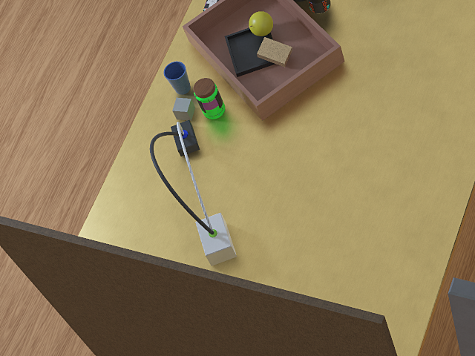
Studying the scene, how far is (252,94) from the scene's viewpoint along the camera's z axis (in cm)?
349.1

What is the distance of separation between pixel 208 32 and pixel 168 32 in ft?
2.88

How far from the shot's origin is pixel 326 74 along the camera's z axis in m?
3.47

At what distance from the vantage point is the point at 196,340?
3.13 m

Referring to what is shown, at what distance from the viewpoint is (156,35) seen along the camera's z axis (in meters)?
4.51

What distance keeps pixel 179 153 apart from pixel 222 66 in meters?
0.29

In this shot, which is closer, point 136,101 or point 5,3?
point 136,101

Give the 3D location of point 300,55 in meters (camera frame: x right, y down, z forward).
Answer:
(0.185, -0.359, 3.522)

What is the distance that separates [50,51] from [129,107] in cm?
46.2

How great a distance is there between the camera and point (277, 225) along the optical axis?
324.9 cm

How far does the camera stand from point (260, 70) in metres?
3.53

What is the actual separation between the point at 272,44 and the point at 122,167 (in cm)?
56.8

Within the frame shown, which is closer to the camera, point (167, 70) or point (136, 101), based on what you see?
point (167, 70)

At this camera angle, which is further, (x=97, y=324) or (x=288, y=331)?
(x=97, y=324)

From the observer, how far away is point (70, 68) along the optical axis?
4530mm

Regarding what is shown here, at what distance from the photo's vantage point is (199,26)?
361.8 cm

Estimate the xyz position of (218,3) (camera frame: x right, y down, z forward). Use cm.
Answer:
(-5.7, -52.7, 360.6)
